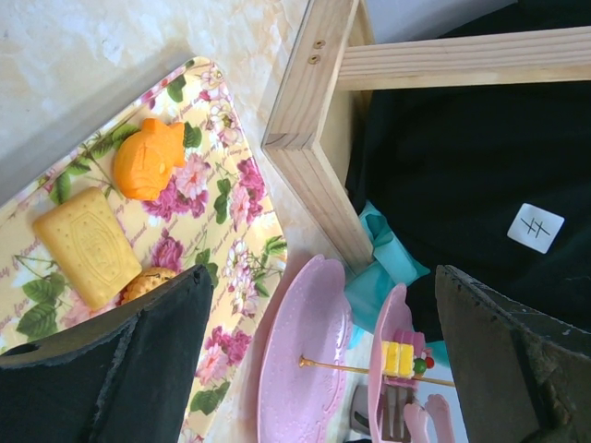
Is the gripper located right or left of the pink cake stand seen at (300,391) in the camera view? right
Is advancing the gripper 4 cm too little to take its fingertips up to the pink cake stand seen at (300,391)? Yes.
